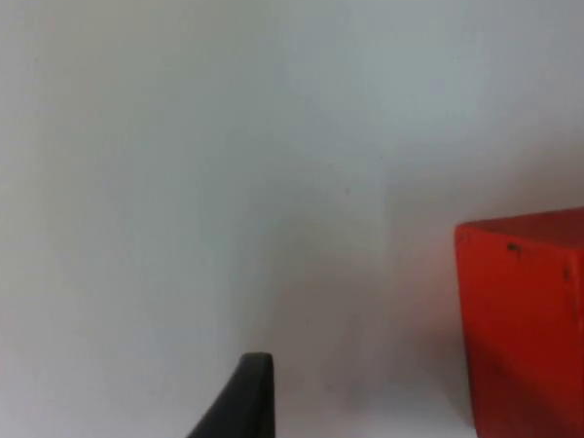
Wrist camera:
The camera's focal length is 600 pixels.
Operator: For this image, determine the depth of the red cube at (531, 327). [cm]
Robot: roughly 10.4 cm
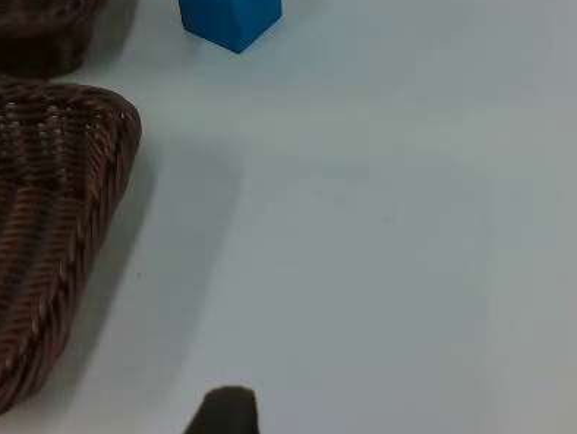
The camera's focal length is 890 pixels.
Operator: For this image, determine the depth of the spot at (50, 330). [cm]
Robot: roughly 39.2 cm
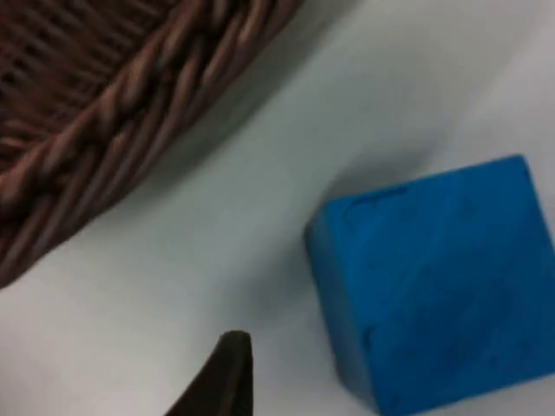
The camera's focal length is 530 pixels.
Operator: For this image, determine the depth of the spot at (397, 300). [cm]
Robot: roughly 11.7 cm
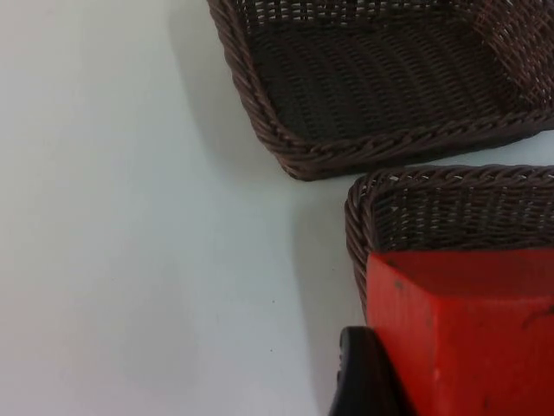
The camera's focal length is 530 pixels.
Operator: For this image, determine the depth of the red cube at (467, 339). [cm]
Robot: roughly 7.9 cm
